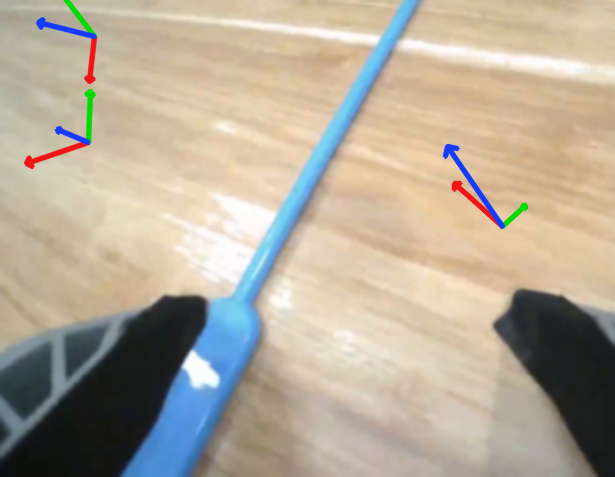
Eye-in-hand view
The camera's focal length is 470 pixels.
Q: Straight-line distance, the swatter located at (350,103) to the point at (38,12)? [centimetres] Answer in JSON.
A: {"result_cm": 32.4}
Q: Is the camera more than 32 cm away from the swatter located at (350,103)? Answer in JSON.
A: {"result": false}
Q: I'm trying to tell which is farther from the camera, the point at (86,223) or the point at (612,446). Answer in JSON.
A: {"result": "point at (86,223)"}
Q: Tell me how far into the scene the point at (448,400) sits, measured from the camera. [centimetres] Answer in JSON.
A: {"result_cm": 11.3}
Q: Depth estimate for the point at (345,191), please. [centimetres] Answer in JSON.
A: {"result_cm": 15.7}
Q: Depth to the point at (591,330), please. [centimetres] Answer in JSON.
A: {"result_cm": 8.0}
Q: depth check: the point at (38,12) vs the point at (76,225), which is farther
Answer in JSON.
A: {"result": "point at (38,12)"}
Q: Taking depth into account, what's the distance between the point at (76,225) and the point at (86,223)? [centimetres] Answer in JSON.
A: {"result_cm": 0.4}
